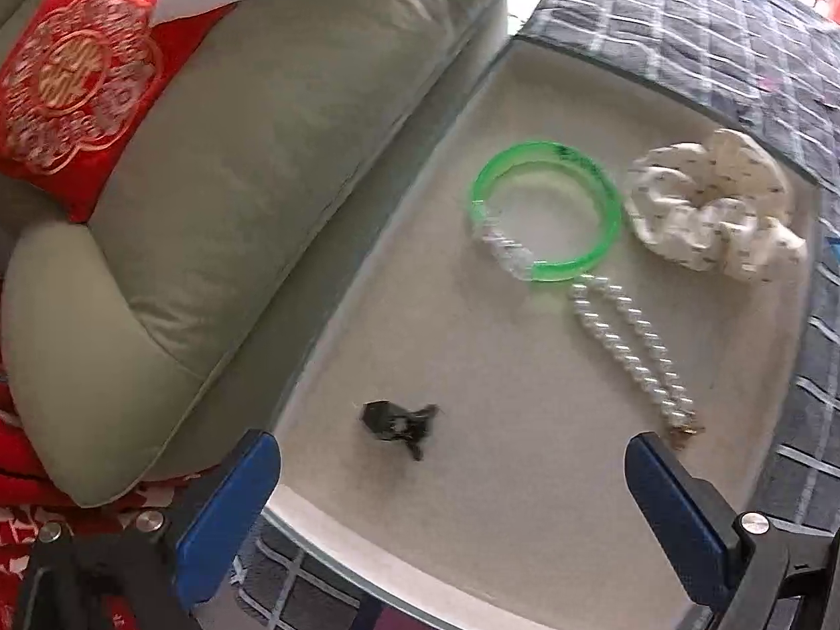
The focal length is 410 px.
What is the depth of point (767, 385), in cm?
17.2
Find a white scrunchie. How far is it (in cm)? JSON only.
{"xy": [714, 206], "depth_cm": 17.2}
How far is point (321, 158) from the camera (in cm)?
39.6
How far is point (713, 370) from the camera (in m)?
0.179
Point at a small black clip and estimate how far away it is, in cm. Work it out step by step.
Location: (396, 427)
Edges: (361, 411), (429, 434)
Span in the image = √((429 − 361)² + (434 − 411)²) = 72 px
Actual span ≈ 3.4 cm
Depth = focal length × actual span / span in the image = 410 × 3.4 / 72 = 19.4 cm
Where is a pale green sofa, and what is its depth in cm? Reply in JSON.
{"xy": [245, 193], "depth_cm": 36.5}
